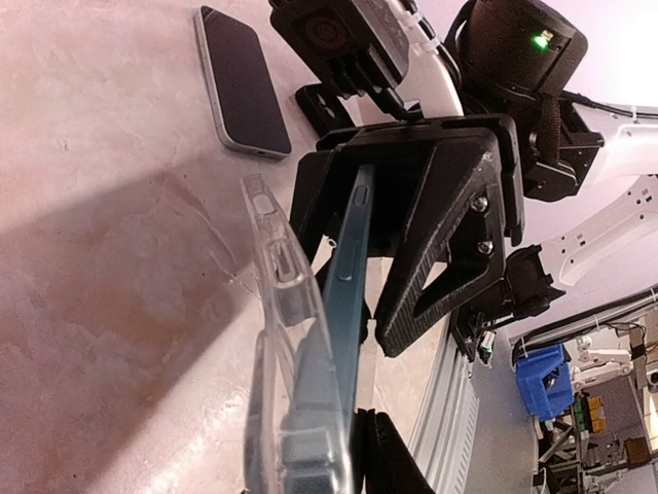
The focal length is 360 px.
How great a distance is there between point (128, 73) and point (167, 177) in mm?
74

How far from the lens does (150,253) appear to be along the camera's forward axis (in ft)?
0.52

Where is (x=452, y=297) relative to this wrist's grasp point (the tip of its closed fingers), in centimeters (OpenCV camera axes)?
(4.5, -3.2, 3.6)

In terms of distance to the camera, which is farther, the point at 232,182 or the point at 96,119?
the point at 232,182

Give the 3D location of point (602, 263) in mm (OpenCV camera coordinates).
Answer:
(558, 33, 598)

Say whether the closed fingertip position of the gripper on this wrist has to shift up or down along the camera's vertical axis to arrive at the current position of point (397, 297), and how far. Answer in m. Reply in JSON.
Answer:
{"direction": "up", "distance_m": 0.036}

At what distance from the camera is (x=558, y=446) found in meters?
2.78

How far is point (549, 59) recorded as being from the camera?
5.87 inches

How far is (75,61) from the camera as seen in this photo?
0.15 meters

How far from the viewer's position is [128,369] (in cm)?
12.8

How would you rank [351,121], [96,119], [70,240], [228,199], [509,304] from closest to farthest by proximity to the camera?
1. [70,240]
2. [96,119]
3. [228,199]
4. [351,121]
5. [509,304]

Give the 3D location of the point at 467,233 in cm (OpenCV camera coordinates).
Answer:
(5.3, -0.6, 13.5)

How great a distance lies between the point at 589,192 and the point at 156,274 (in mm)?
720

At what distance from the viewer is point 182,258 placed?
0.17 m

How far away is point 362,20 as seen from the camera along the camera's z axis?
4.03 inches

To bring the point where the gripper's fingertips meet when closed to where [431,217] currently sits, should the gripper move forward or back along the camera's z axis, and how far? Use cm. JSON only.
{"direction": "forward", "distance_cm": 1.8}

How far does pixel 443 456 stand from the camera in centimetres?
30.7

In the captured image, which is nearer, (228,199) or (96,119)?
(96,119)

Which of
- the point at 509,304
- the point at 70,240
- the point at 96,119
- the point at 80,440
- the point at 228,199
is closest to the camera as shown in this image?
the point at 80,440

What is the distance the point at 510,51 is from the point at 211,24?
0.743ft

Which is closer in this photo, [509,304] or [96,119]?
[96,119]

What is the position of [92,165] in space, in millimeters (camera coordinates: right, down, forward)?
(-113, -39, 144)

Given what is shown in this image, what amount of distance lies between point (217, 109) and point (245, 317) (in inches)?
5.46

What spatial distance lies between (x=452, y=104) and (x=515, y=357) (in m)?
0.73

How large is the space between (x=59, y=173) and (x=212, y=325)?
0.10 m

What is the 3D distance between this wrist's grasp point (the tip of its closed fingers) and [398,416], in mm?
210

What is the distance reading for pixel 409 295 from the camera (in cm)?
10.9
